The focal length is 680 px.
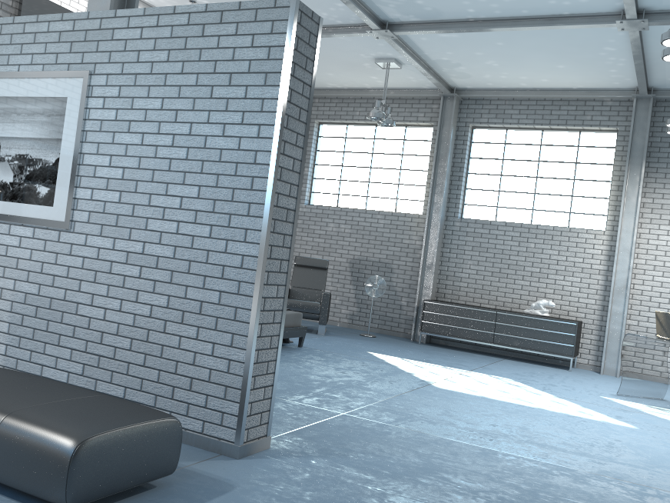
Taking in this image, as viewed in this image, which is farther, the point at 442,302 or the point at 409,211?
the point at 409,211

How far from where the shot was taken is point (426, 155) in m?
11.2

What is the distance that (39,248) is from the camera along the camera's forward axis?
14.6ft

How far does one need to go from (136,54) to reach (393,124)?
6020mm

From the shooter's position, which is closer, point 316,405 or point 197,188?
point 197,188

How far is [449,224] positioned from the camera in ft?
35.4

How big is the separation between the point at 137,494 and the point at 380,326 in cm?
837

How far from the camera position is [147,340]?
157 inches

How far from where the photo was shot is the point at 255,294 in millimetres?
3667

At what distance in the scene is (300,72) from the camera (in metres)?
3.81

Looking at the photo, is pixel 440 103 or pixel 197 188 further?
pixel 440 103

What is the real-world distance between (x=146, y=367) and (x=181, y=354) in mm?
268

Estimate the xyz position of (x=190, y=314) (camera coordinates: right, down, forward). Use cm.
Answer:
(-81, 36, 386)

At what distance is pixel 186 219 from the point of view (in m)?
3.92

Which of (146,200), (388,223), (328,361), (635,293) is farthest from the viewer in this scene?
(388,223)

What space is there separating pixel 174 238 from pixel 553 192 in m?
7.67

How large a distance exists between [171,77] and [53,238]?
51.6 inches

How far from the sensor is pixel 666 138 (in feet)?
31.0

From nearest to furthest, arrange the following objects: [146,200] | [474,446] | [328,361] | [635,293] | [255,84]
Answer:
1. [255,84]
2. [146,200]
3. [474,446]
4. [328,361]
5. [635,293]

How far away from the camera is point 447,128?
420 inches

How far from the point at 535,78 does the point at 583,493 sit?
23.1 feet

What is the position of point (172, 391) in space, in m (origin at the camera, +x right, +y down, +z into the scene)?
(-0.92, 0.79, 3.88)

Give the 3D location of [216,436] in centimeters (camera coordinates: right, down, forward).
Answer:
(-65, 101, 373)
